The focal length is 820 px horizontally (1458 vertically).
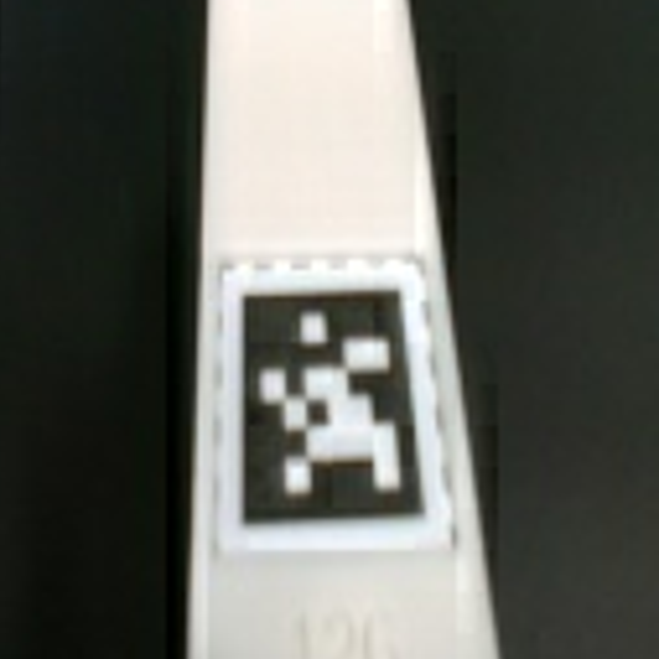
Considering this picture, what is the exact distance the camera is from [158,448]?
144mm

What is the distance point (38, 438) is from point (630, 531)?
10.7 centimetres

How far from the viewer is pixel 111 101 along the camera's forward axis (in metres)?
0.179

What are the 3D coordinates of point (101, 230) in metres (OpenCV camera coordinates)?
(-0.046, -0.011, 0.163)

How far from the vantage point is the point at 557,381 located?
0.166 metres

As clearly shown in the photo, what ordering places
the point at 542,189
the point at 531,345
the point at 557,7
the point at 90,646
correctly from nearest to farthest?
the point at 90,646 → the point at 531,345 → the point at 542,189 → the point at 557,7

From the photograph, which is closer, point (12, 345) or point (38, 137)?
point (12, 345)

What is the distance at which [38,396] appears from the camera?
0.474ft

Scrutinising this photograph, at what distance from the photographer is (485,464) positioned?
15.5cm

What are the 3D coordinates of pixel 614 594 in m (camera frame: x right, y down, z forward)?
(0.051, 0.027, 0.148)

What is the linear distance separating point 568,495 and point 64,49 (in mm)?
121

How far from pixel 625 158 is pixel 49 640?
0.471 ft

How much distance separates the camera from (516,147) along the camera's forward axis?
194 mm

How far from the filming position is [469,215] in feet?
0.597

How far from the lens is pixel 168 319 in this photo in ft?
0.513

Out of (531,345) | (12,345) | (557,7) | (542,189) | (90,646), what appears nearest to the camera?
(90,646)

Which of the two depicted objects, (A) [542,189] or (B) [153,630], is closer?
(B) [153,630]

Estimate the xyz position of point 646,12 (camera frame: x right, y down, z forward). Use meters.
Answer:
(0.085, -0.048, 0.225)

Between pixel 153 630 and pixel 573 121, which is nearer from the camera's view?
pixel 153 630

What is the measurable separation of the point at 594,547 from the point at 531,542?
12mm

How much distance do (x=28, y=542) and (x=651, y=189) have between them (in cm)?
14.4

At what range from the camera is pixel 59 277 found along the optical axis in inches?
6.15
